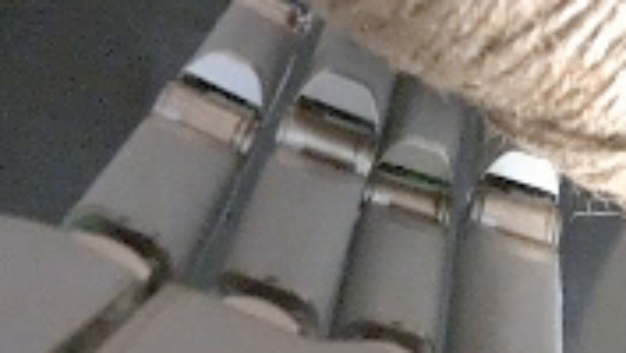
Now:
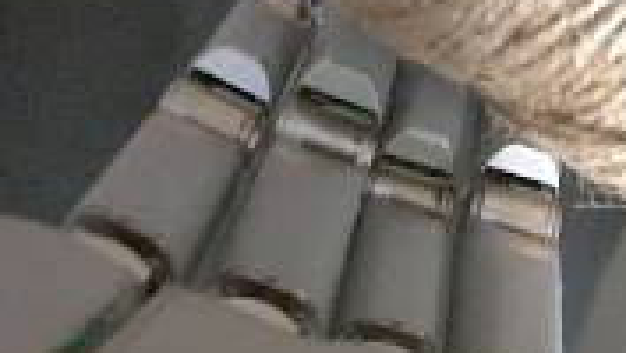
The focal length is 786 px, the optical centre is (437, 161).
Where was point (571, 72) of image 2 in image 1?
moved
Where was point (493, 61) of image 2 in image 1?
moved
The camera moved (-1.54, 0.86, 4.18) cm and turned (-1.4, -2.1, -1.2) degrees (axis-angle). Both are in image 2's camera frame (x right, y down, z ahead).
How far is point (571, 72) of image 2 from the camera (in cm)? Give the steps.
Same point in image 1: it moved, so can't triangulate
Depth by eye ~ 11.2 cm
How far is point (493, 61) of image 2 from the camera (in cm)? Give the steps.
Same point in image 1: it moved, so can't triangulate
Depth by eye ~ 11.4 cm
